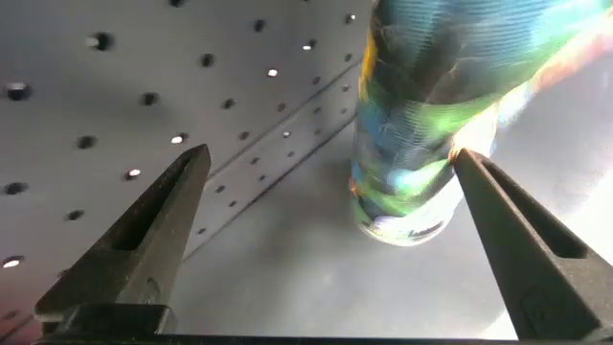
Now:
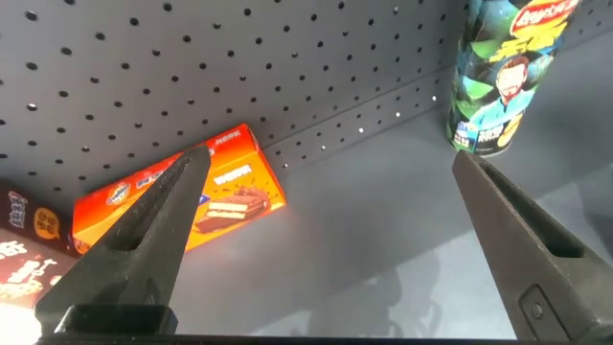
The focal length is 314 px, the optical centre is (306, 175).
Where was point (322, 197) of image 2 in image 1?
out of view
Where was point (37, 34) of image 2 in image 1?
out of view
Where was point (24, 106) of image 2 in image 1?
out of view
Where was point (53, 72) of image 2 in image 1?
out of view
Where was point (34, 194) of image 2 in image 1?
out of view
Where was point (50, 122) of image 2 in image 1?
out of view
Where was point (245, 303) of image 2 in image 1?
out of view
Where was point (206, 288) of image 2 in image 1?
out of view
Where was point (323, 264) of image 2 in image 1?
out of view
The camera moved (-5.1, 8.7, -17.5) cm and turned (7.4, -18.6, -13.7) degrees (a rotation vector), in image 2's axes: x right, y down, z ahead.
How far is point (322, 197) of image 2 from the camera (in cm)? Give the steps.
Match in image 1: out of view, so can't triangulate
Depth ≈ 35.4 cm
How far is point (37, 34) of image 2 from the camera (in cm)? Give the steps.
Match in image 1: out of view, so can't triangulate
Depth ≈ 20.4 cm
